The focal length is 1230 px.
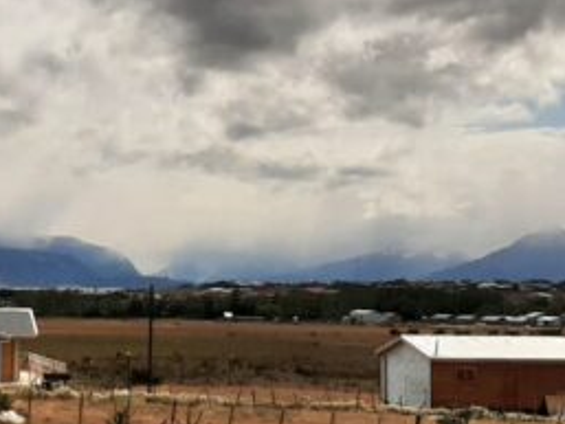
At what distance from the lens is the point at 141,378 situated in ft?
260

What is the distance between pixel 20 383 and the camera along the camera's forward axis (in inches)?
2629

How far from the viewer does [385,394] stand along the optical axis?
70329 millimetres

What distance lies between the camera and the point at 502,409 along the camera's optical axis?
65080 mm

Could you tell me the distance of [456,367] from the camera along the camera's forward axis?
6473 centimetres

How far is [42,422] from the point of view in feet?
128

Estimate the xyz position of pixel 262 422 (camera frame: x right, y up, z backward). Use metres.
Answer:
(-0.78, -7.52, -44.20)

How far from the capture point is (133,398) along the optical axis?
5446 cm

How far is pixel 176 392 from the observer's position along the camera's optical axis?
65793mm

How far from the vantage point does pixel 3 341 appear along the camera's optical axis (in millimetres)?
69099
